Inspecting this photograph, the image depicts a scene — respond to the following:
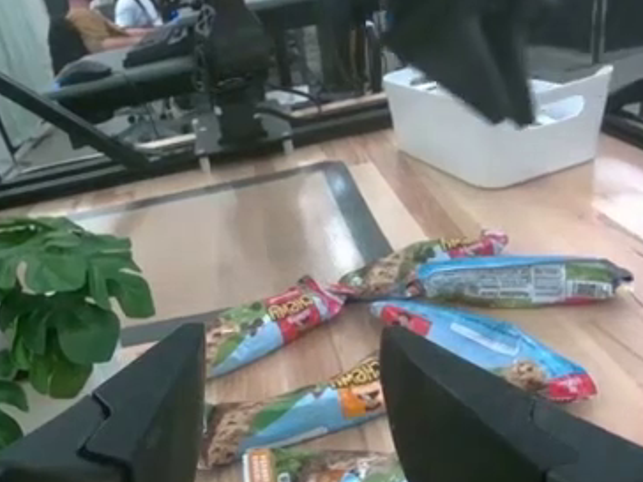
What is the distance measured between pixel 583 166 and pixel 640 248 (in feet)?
0.50

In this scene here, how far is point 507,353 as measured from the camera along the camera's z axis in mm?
321

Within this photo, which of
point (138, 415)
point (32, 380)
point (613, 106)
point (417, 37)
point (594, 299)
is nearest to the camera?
point (138, 415)

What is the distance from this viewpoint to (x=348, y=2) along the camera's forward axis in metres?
0.30

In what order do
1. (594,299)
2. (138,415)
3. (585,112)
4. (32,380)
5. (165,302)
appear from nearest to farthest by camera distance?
(138,415) → (32,380) → (594,299) → (165,302) → (585,112)

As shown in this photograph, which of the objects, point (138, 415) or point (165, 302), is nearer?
point (138, 415)

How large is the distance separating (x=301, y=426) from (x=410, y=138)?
0.40m

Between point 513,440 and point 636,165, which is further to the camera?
point 636,165

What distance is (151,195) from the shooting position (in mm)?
658

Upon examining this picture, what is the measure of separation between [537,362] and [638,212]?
0.22 m

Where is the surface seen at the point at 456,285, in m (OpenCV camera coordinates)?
(0.083, 0.028, 0.375)

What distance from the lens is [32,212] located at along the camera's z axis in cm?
67.3

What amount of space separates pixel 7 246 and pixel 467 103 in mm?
253

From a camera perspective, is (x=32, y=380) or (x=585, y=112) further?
(x=585, y=112)

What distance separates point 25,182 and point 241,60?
1.108ft

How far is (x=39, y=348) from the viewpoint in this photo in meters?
0.23

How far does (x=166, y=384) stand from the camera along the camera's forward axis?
0.08 meters

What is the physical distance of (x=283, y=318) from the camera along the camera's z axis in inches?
14.69

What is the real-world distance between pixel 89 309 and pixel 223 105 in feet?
1.66

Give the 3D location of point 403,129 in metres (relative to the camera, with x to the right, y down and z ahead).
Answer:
(0.085, -0.119, 0.633)

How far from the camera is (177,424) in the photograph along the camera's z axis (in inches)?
2.99

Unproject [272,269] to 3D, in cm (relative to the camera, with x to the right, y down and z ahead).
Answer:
(-4.1, 2.3, 46.6)

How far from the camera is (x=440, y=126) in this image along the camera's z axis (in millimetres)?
559
